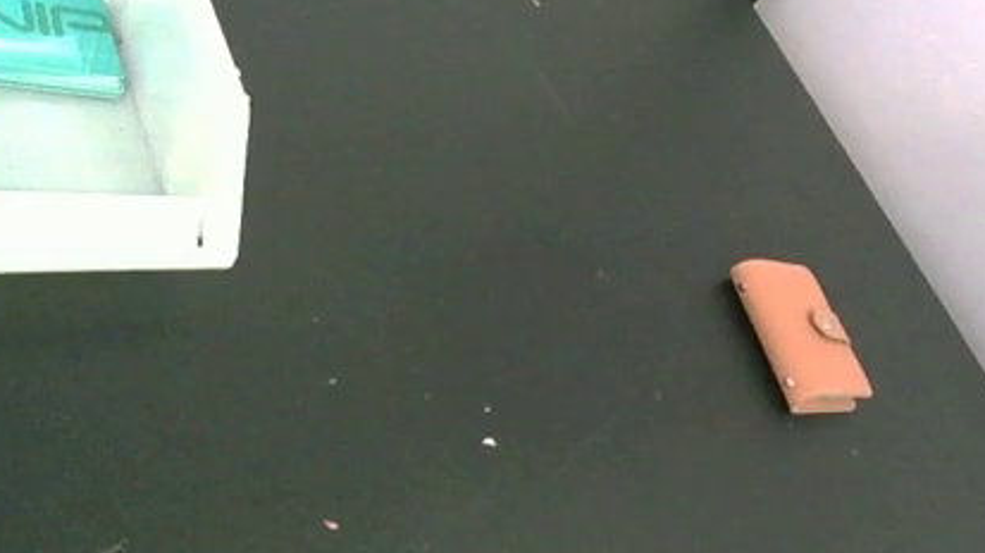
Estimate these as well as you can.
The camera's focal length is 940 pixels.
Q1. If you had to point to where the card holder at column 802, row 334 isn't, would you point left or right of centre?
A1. left

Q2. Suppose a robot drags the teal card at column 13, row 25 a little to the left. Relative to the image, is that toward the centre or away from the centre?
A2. away from the centre

